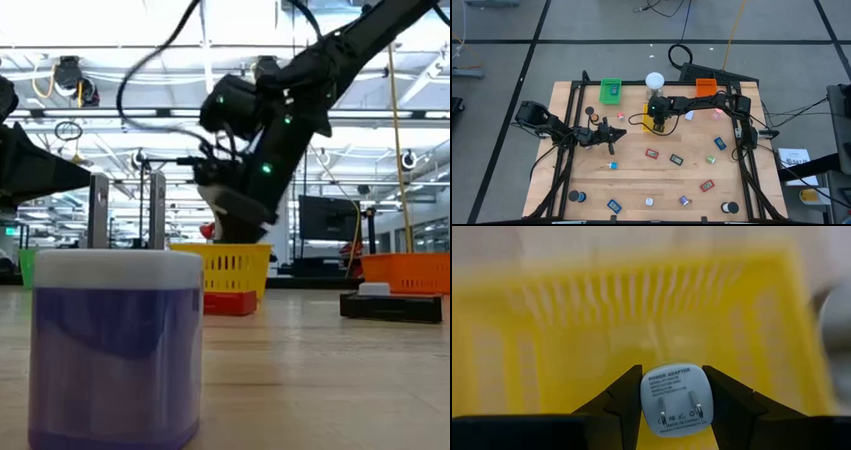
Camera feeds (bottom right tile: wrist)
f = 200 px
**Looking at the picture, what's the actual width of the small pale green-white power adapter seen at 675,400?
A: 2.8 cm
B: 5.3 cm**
A

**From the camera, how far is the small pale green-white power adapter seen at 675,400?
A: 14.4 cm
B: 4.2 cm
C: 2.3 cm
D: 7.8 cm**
D

